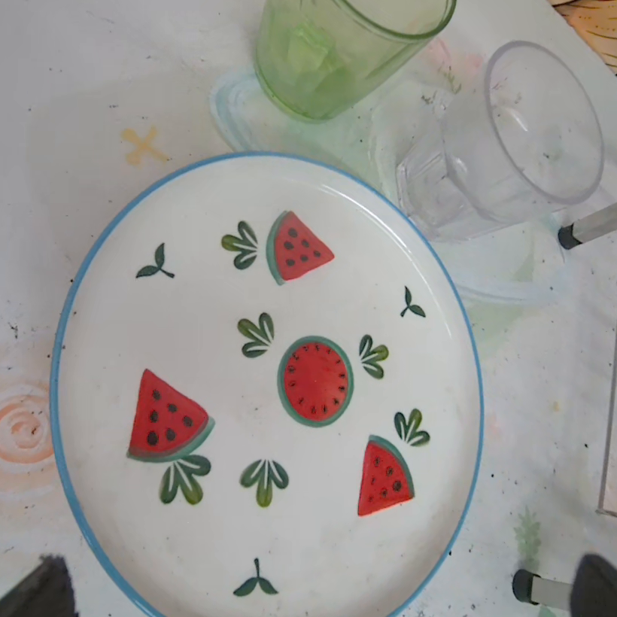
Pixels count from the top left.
the watermelon-patterned plate width across	0.207 m.
depth to the watermelon-patterned plate	0.232 m.
